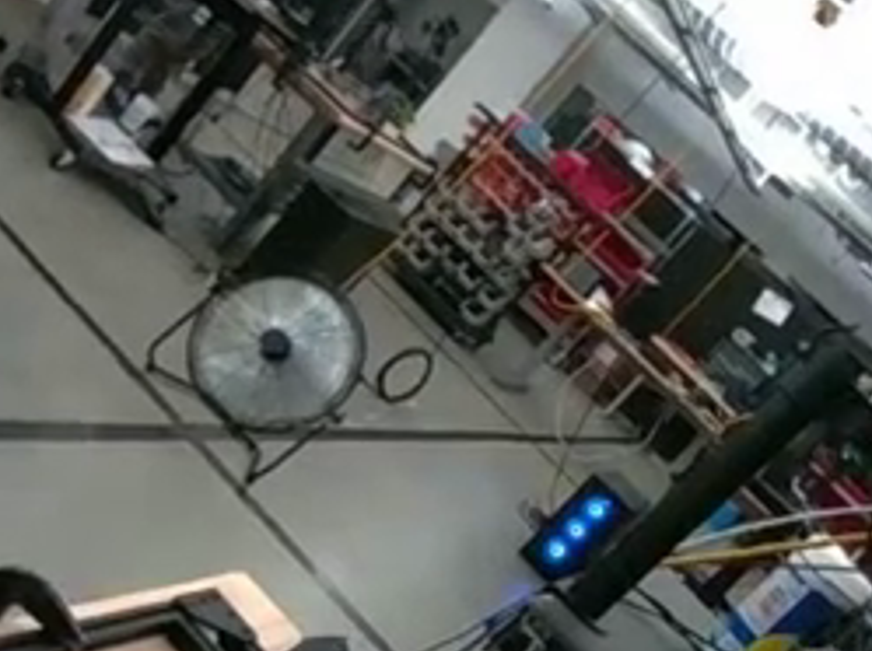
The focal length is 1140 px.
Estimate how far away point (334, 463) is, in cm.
317.1
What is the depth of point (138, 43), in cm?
354.8
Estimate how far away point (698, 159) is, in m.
3.991
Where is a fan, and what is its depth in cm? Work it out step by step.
Location: (274, 344)
Opposite edges: (187, 355), (362, 355)
Size in pixels = 362 − 187 = 175 px
Physical size ≈ 43.1 cm
Distance from the camera = focal length × physical size / size in pixels = 1140 × 43.1 / 175 = 280.8 cm
